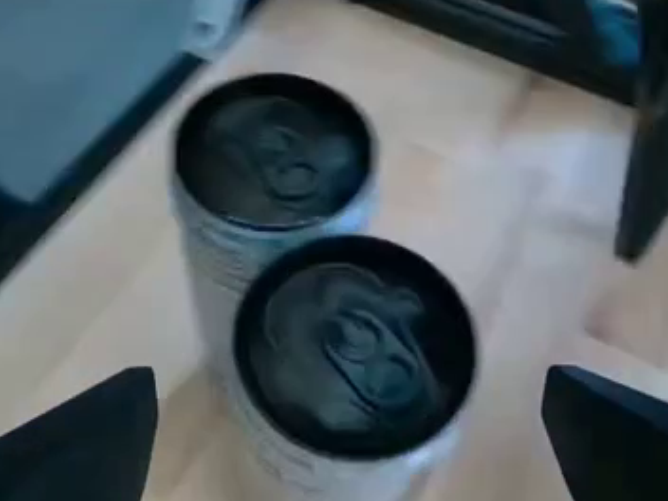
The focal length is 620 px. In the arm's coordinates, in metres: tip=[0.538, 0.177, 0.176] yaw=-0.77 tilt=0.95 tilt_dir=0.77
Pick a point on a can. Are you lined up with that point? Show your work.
Can: at (353, 325)
Where the gripper would land if lowered vertically: (346, 434)
Error right in the image ≈ 0.003 m
Error up in the image ≈ 0.025 m
Image right, in the arm's axes = (cos(yaw), sin(yaw)) = (cos(-0.77), sin(-0.77)) = (0.718, -0.696)
Image up, in the arm's axes = (-sin(yaw), cos(yaw)) = (0.696, 0.718)
Move = error right × image right + error up × image up = 0.003 × (0.718, -0.696) + 0.025 × (0.696, 0.718) = (0.020, 0.016) m
Goal = tip + move = (0.538, 0.177) + (0.020, 0.016) = (0.558, 0.193) m
Length of the move = √(0.020² + 0.016²) = 0.026 m
Lined up (within 0.02 m)? 0.026 ≥ 0.02, so no
